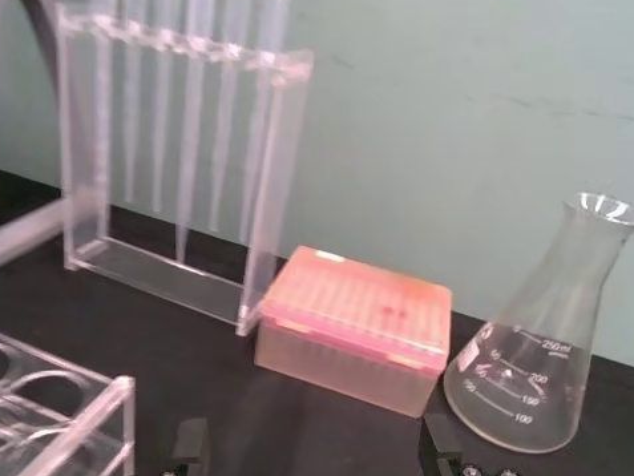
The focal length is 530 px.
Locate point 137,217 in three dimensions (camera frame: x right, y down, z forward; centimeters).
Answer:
(-17.5, -2.0, 50.0)

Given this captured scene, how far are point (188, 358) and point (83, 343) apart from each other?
69 mm

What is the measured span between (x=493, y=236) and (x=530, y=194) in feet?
0.235

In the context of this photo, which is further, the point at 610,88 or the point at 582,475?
the point at 610,88

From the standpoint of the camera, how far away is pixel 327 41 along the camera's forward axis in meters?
0.684

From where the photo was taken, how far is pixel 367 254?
0.799m

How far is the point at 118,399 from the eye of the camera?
18.8 cm

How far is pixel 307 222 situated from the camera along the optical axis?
80.5 centimetres

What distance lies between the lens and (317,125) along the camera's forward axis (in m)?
0.740

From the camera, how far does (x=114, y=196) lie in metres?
0.852

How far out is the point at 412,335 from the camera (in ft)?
1.034

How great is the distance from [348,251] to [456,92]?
273mm

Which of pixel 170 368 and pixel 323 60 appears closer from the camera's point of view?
pixel 170 368

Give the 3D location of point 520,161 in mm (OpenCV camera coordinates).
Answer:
(254, -95, 683)

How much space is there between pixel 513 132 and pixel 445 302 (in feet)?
1.278

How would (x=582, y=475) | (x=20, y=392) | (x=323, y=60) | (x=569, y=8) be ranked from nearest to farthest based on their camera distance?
(x=20, y=392) < (x=582, y=475) < (x=569, y=8) < (x=323, y=60)

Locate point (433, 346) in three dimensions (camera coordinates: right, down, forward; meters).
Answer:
(0.068, 0.064, 0.310)

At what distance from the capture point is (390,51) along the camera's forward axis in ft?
2.193

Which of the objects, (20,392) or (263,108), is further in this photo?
(263,108)

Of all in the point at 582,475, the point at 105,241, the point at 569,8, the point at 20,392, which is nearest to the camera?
the point at 20,392

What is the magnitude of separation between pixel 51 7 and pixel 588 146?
0.593m

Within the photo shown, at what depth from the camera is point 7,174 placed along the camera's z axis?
52.0 centimetres
